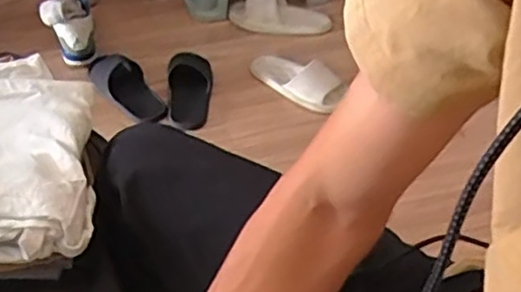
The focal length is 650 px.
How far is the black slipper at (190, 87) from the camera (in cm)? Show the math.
Edge pixels: (190, 52), (190, 131)
True size across the view ≈ 18.6 cm
Size in pixels = 131 − 52 = 79 px
Depth = focal length × true size ÷ size in pixels = 650 × 18.6 ÷ 79 = 153.0 cm
